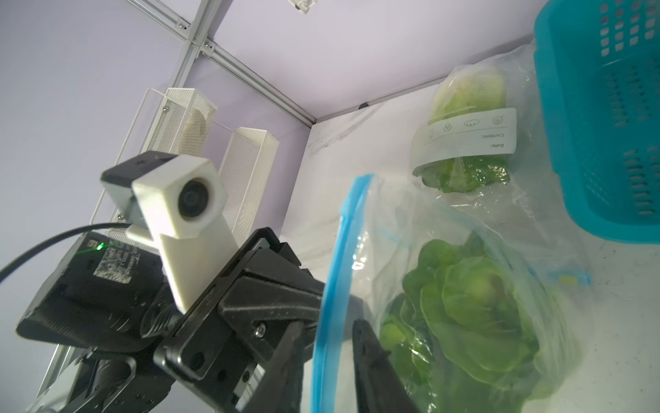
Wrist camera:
Question: Before approaching the teal basket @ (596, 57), how far must I move horizontally and vertically to be lined up in inches? Roughly is fine.
Answer: 13 inches to the right, 4 inches up

Question: what is distance of the teal basket to the camera
In inches, please. Roughly is fine.
Answer: Around 11 inches

